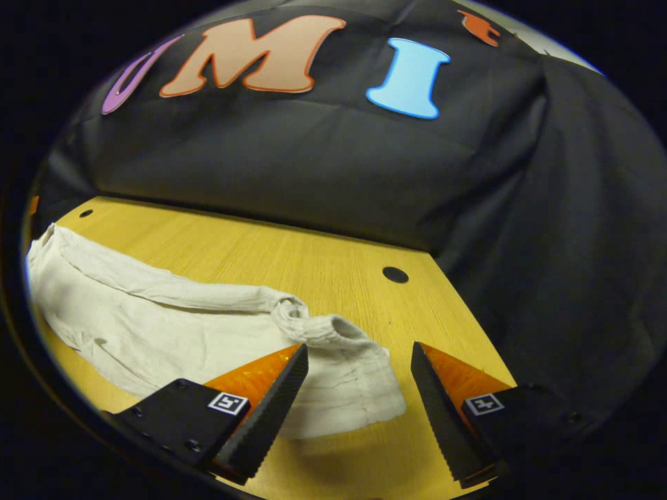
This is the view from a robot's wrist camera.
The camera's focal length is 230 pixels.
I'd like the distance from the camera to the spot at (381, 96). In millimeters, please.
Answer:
roughly 385mm
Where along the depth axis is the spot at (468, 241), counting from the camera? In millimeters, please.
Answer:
roughly 544mm
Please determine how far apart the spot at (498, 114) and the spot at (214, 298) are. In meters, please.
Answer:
roughly 0.773m
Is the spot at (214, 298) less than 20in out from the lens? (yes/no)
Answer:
yes
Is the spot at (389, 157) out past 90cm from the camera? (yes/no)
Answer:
no
